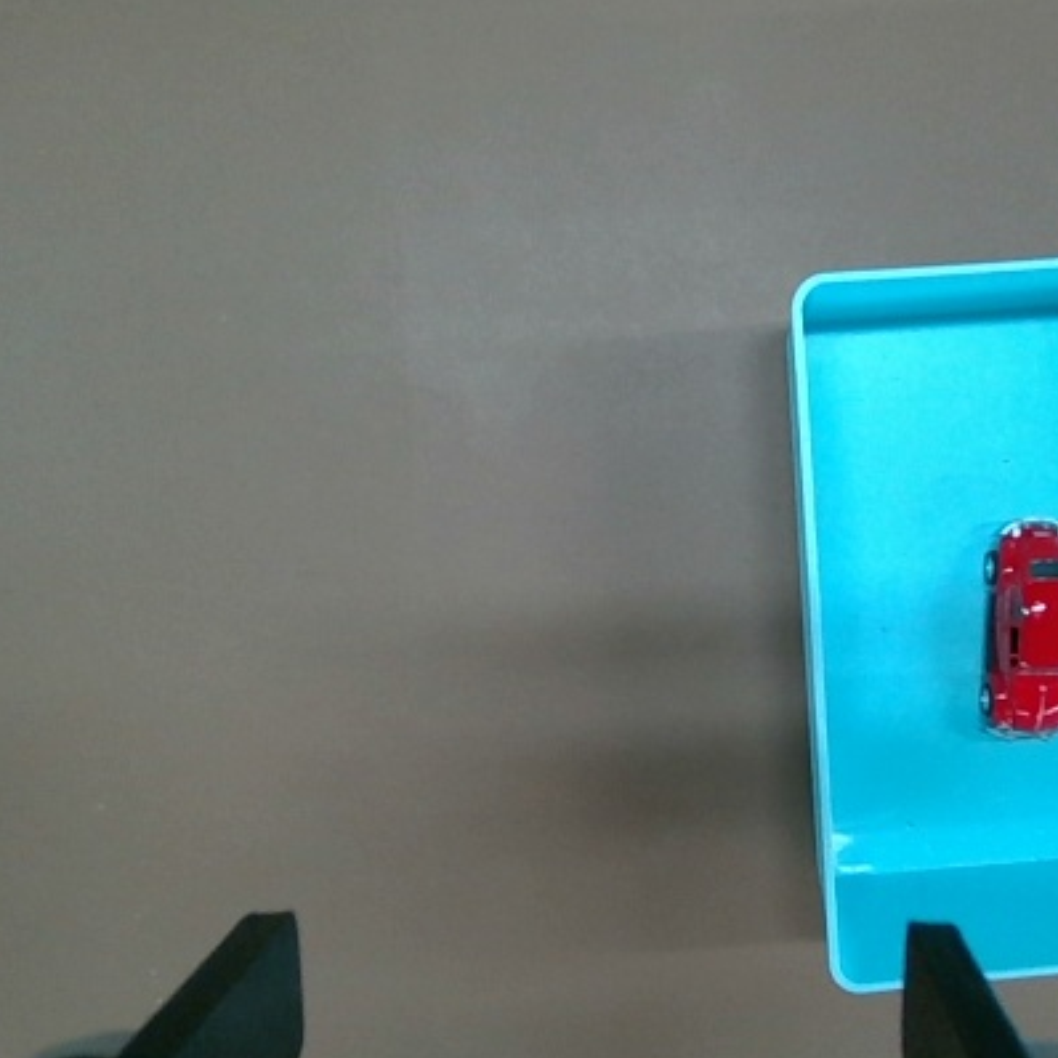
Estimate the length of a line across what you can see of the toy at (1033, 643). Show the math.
True size ≈ 11.0 cm
Edge pixels: (1030, 735), (1038, 520)
Size in pixels = √((1038 - 1030)² + (735 - 520)²) = 215 px
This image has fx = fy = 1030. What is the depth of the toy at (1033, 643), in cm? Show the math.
Distance from the camera = focal length · true size / size in pixels = 1030 · 11.0 / 215 = 52.7 cm
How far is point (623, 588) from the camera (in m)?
0.540
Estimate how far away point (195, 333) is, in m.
0.522
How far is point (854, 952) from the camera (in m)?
0.485
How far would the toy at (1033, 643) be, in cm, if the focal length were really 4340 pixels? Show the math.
Distance from the camera = focal length · true size / size in pixels = 4340 · 11.0 / 215 = 222.0 cm
